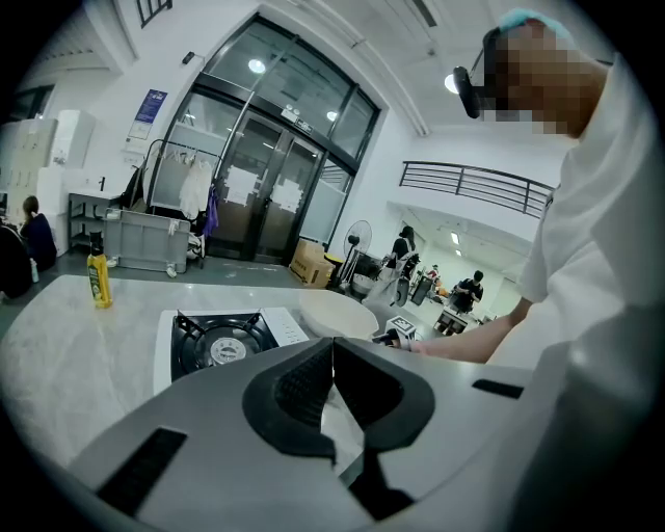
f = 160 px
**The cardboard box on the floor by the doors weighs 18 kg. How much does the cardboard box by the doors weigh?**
18 kg

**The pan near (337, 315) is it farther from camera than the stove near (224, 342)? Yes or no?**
yes

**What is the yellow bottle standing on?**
The pale tabletop

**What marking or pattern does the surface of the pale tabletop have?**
It has a faint, marble-like pattern.

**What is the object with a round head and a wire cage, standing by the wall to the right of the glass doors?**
An electric fan

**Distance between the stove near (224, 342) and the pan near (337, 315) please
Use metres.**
approx. 0.46 m

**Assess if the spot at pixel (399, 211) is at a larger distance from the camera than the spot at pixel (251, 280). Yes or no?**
yes

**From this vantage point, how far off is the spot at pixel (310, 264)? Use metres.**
approx. 2.66 m

